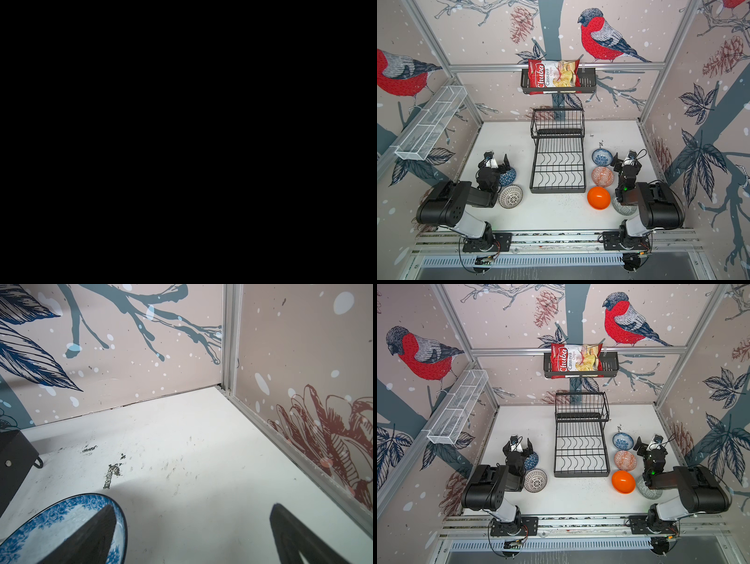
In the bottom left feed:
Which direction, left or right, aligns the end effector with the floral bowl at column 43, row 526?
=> Left, judging by the image.
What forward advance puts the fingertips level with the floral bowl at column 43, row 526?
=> Around 3.9 cm to go.
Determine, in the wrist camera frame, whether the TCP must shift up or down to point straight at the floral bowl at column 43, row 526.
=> Needs to go down.
